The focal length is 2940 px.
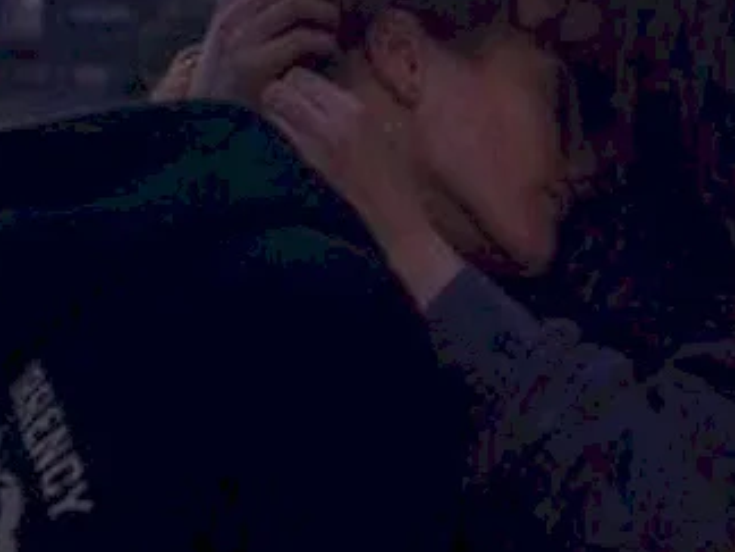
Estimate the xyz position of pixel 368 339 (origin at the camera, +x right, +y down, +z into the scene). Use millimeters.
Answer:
(1, 33, 1510)

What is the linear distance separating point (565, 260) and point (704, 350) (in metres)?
0.13

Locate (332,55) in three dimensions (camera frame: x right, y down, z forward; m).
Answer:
(-0.02, -0.13, 1.79)

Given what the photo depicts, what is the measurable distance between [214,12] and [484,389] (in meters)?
0.36

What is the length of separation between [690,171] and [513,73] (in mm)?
122

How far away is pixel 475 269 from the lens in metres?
1.79

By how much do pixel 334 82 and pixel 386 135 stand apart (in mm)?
46

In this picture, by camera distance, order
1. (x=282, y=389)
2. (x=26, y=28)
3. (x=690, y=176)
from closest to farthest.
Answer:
1. (x=282, y=389)
2. (x=690, y=176)
3. (x=26, y=28)

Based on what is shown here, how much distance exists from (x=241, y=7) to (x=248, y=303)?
1.16ft

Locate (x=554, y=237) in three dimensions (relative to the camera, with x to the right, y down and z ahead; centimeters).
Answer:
(12, -2, 181)

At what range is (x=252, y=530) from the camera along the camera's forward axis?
148 cm

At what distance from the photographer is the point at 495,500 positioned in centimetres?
164

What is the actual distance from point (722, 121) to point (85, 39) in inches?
2569

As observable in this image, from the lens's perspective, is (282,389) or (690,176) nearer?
(282,389)

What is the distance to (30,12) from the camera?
2887 inches

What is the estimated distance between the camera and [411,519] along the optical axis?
1508 millimetres

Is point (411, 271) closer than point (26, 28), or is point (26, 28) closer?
point (411, 271)

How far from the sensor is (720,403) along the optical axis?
168 cm

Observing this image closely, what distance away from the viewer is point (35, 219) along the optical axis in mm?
1630

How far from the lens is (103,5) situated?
69.6 m

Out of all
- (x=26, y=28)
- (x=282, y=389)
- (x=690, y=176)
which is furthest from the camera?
(x=26, y=28)

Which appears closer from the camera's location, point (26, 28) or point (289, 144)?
point (289, 144)

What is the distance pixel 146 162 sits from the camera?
167cm
